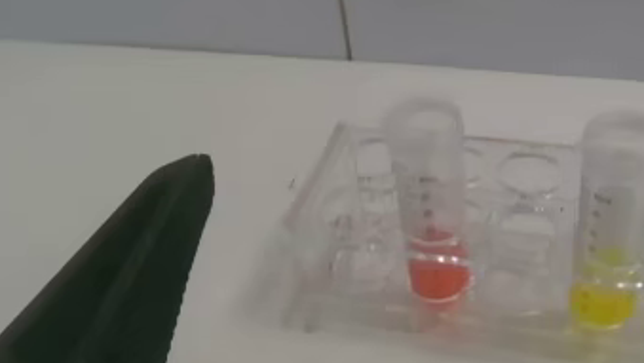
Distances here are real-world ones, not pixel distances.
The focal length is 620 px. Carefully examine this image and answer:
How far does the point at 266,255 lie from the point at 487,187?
13.7 cm

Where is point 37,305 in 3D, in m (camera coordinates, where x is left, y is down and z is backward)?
(0.037, 0.016, -0.085)

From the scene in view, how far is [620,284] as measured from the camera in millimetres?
232

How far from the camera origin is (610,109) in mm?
402

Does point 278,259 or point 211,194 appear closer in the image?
point 211,194

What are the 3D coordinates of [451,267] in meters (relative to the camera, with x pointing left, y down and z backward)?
(-0.057, 0.038, -0.267)

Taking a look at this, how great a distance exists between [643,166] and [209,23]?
1.309 ft

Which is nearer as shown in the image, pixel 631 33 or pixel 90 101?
pixel 631 33

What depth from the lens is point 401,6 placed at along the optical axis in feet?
1.478

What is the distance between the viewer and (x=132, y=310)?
3.46 inches

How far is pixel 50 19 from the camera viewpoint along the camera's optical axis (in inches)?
22.95

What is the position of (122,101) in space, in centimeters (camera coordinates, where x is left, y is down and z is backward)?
(15.4, -6.2, -50.3)

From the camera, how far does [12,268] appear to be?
1.241 ft

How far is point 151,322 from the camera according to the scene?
93 millimetres

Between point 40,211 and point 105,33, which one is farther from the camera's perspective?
point 105,33

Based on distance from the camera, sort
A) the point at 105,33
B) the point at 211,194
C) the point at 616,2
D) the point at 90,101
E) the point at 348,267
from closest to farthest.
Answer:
the point at 211,194 → the point at 348,267 → the point at 616,2 → the point at 90,101 → the point at 105,33

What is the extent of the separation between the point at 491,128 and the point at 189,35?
273mm

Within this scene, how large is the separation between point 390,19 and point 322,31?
2.28 inches

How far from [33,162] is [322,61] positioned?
0.735ft

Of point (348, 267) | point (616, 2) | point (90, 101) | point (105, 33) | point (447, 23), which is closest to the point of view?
point (348, 267)

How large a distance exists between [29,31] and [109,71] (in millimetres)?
115

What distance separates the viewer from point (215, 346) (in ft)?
1.016

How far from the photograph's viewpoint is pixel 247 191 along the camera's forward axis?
39.7 cm
